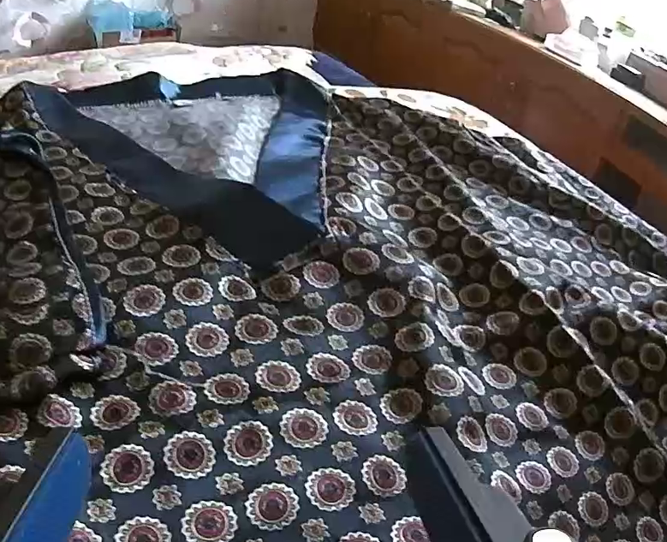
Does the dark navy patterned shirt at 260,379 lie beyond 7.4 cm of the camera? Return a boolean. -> True
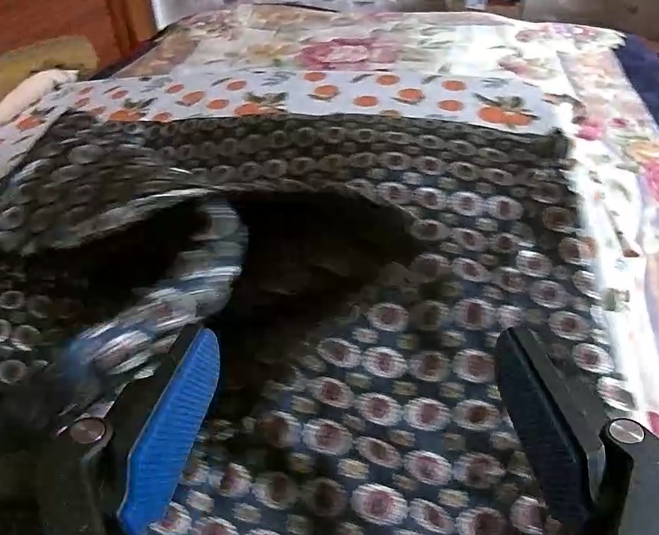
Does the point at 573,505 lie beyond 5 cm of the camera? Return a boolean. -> True
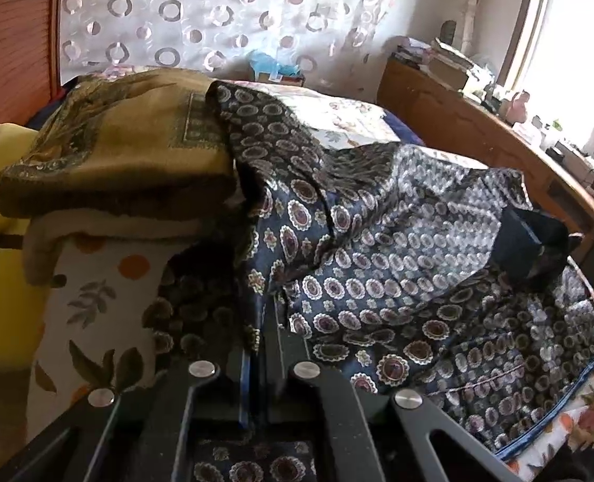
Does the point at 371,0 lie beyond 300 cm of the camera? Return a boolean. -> False
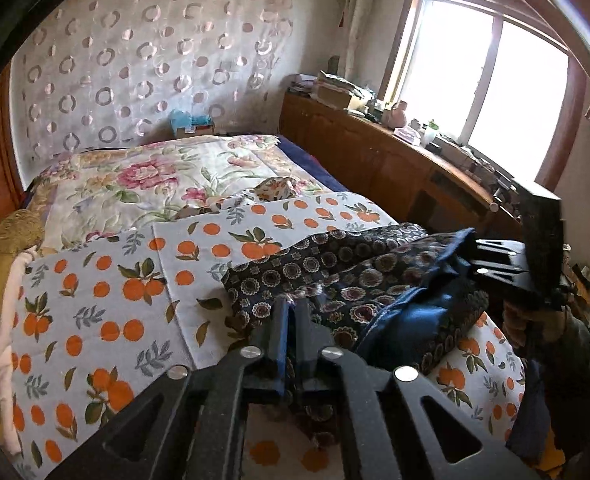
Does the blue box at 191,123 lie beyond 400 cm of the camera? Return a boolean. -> False
